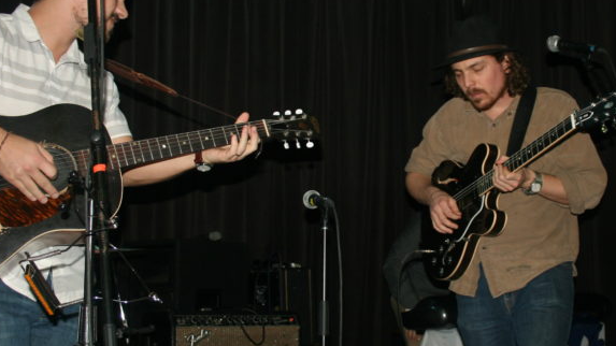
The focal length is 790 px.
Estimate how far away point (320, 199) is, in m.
2.63
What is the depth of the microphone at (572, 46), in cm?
274.0
